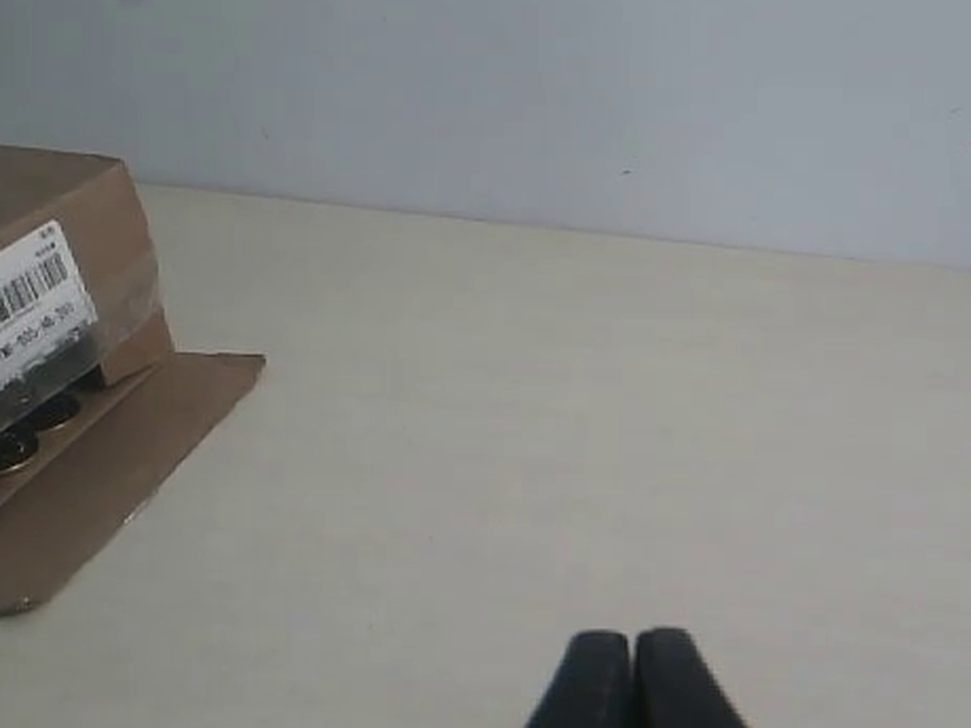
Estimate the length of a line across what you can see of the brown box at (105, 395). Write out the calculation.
Real size: about 16.0 cm
Endpoints: (105, 159), (105, 541)
Apparent size = 541 - 159 = 382 px
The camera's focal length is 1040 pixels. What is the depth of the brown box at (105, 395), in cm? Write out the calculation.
Depth = focal length * real size / apparent size = 1040 * 16.0 / 382 = 43.6 cm
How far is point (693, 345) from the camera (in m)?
0.54
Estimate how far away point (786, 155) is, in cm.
60.3
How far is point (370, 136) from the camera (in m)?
0.65
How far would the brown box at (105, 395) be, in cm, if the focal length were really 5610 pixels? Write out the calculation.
Depth = focal length * real size / apparent size = 5610 * 16.0 / 382 = 235.0 cm
